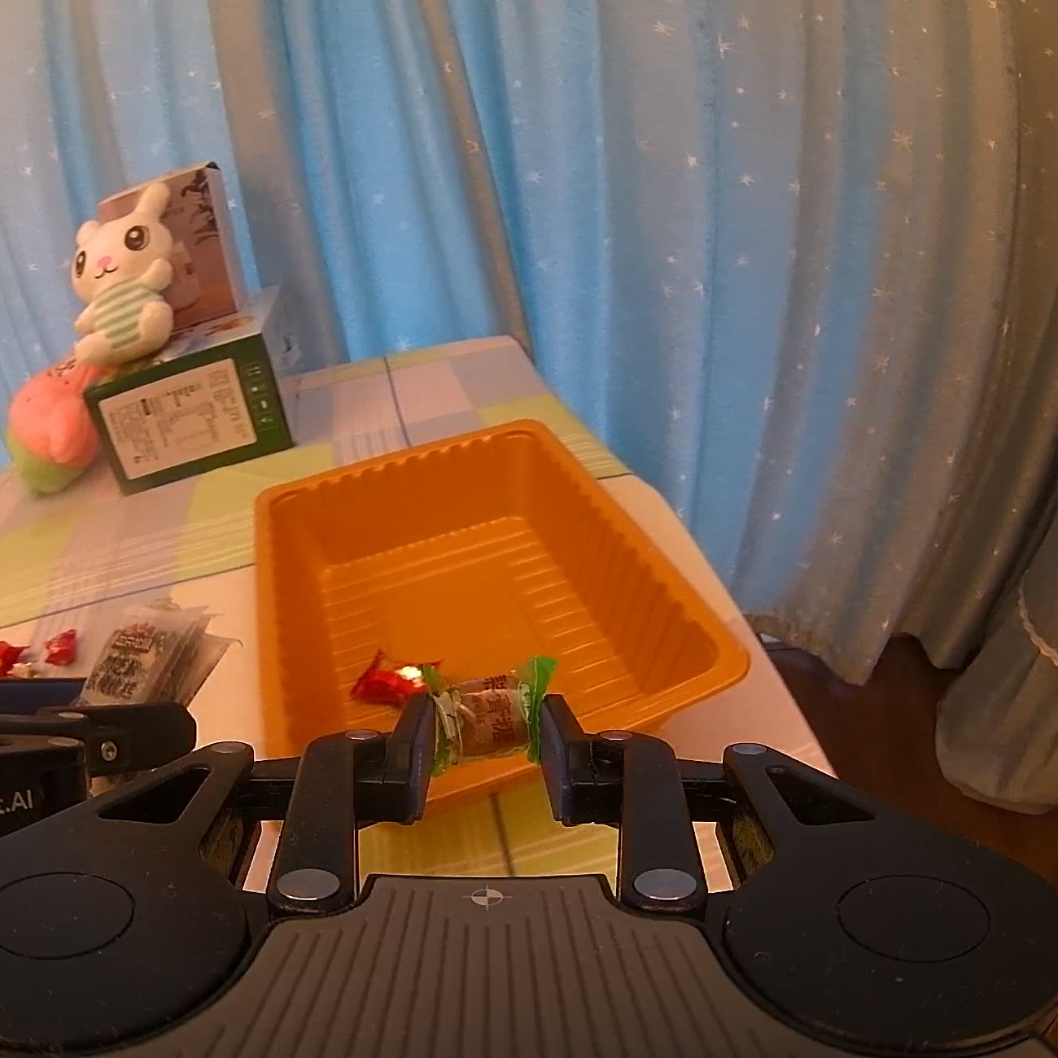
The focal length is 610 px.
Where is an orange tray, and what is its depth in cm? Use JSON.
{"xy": [476, 553], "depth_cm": 42.9}
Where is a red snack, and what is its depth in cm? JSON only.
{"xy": [60, 652], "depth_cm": 37.4}
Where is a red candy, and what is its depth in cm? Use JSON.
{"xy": [386, 684], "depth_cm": 32.5}
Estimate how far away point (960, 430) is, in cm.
72.1
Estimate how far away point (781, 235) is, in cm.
69.7
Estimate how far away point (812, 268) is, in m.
0.720
